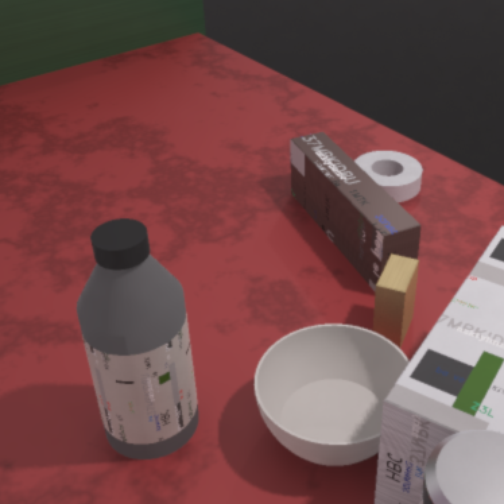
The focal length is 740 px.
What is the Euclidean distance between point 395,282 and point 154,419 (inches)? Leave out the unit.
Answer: 7
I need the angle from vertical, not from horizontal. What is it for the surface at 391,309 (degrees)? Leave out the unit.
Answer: 0
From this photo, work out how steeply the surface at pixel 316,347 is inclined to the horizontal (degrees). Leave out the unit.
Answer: 73
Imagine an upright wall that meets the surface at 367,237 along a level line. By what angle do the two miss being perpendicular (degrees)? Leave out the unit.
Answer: 90
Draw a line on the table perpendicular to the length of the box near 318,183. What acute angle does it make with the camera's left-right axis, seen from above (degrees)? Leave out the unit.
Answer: 20
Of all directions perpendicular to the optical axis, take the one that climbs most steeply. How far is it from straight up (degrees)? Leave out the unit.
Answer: 37
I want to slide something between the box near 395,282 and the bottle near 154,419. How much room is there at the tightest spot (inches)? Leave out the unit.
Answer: 5
